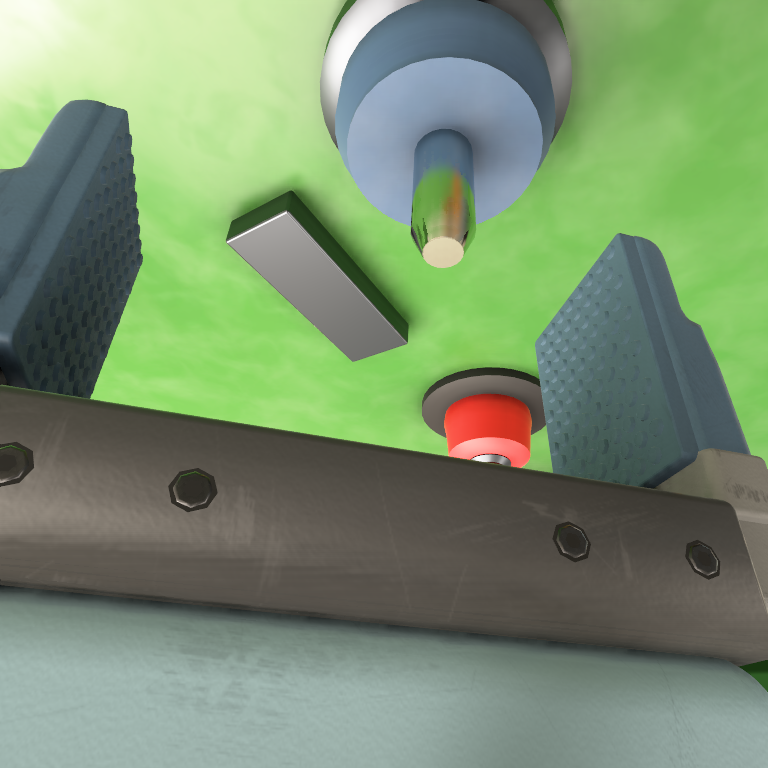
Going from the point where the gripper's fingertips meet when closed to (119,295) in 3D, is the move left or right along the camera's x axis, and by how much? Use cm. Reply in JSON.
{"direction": "left", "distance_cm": 5.0}

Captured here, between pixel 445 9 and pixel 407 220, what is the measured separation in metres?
0.091

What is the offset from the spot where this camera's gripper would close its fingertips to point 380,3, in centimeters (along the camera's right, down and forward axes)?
(0.2, -13.1, 12.4)

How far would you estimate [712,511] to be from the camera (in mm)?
78

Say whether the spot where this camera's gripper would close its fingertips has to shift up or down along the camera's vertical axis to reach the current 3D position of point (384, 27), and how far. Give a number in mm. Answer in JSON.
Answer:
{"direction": "up", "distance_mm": 118}

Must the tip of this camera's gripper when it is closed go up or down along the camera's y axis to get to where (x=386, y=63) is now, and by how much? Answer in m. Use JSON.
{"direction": "up", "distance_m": 0.100}

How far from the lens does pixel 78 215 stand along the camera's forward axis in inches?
3.52

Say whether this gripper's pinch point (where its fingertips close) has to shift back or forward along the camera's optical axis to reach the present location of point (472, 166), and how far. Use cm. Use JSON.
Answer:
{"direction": "forward", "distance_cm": 12.6}

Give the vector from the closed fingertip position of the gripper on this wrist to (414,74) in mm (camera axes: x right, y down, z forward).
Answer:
(15, -93, 109)

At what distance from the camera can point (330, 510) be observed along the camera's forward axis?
0.212 feet

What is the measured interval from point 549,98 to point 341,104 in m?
0.090

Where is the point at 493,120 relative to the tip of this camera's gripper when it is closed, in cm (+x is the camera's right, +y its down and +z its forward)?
(4.9, -8.1, 12.3)

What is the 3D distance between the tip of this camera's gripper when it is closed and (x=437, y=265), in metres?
0.113

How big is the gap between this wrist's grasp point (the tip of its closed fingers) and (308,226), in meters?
0.242

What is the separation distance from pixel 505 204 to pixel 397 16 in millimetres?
93

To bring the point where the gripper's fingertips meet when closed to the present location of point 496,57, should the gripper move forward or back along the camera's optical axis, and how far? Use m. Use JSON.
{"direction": "forward", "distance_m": 0.109}

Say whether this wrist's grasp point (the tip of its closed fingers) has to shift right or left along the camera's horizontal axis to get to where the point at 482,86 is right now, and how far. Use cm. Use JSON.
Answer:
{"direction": "right", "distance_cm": 4.3}

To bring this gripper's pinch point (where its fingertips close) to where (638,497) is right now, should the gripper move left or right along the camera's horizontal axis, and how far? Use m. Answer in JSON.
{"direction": "right", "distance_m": 0.036}

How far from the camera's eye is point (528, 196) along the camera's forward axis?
0.349 metres

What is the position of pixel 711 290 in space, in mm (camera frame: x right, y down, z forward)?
(220, -63, 403)
